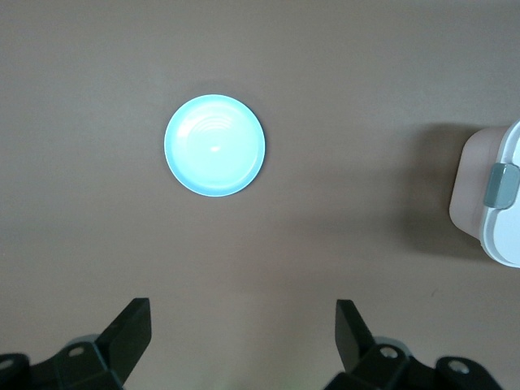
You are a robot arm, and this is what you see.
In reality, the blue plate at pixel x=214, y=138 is 18.6 centimeters wide.
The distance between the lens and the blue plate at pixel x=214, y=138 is 58.9 centimeters.
